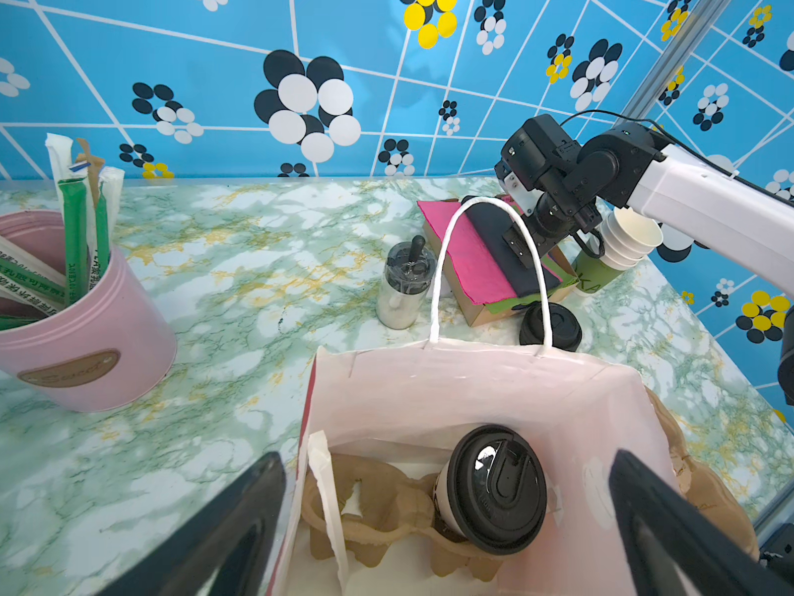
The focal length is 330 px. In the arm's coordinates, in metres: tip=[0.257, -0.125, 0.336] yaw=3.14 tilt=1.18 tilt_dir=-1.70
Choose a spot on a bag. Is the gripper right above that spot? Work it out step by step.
Bag: at (539, 388)
Going straight down, the gripper lands at: (355, 538)
Offset right in the image ≈ 0.110 m
Offset up in the image ≈ 0.078 m
Image right, in the arm's axes = (cos(yaw), sin(yaw)) = (cos(3.14), sin(3.14)) = (-1.000, 0.002)
Image up, in the arm's axes = (-sin(yaw), cos(yaw)) = (-0.002, -1.000)
Move = offset right · image right + offset up · image up = 0.110 · (-1.000, 0.002) + 0.078 · (-0.002, -1.000) = (-0.110, -0.078) m
New position = tip + move = (0.257, -0.125) + (-0.110, -0.078) = (0.147, -0.203) m
Length of the move = √((-0.110)² + (-0.078)²) = 0.135 m
Lined up (within 0.02 m)? 0.135 ≥ 0.02, so no
